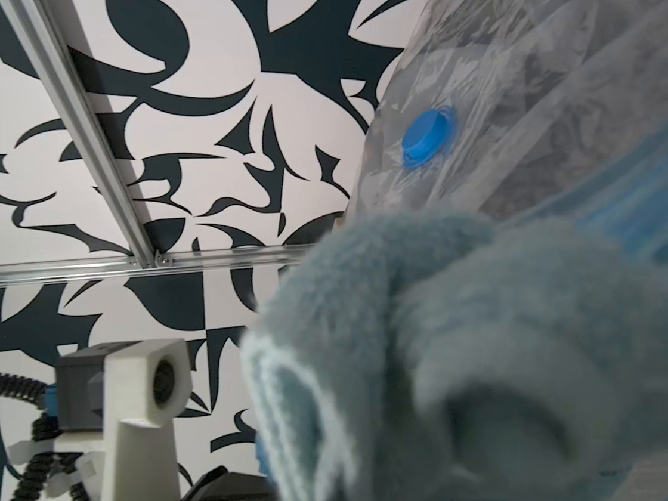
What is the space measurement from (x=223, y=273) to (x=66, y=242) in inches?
12.00

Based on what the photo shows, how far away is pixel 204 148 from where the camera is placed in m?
0.634

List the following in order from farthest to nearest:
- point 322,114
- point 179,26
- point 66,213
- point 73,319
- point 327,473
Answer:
1. point 73,319
2. point 66,213
3. point 322,114
4. point 179,26
5. point 327,473

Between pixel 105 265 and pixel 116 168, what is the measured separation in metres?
0.307

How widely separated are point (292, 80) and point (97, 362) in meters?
0.461

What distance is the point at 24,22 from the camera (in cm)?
38.9

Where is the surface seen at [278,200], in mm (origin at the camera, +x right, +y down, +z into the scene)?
(-108, -92, 787)

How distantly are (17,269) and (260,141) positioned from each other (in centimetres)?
58.2

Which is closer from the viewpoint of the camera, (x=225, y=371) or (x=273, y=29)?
(x=273, y=29)

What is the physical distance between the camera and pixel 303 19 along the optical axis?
0.472m

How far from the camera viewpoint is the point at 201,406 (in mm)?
813

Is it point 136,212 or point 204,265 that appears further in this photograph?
point 204,265

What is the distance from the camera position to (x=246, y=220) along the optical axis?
2.725ft

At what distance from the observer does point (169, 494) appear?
0.619 ft

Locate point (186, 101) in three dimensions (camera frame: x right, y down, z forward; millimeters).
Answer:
(-200, -190, 549)

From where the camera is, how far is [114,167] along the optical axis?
61.4 cm

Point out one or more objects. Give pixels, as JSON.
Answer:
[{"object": "round blue valve cap", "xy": [425, 139]}]

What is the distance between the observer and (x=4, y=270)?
81.2cm
